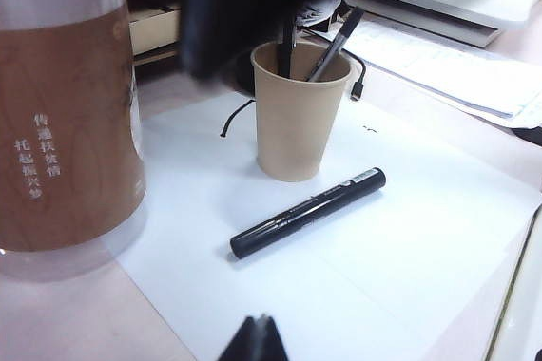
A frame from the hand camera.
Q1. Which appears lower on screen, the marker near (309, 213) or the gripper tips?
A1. the gripper tips

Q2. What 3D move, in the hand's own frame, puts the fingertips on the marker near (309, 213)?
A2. right: 1.1 centimeters; down: 10.1 centimeters; forward: 18.1 centimeters

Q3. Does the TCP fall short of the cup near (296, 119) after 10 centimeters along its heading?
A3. yes

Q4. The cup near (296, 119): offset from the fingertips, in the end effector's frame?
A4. right: 0.2 centimeters; down: 4.2 centimeters; forward: 21.1 centimeters

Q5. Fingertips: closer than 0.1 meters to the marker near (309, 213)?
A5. no

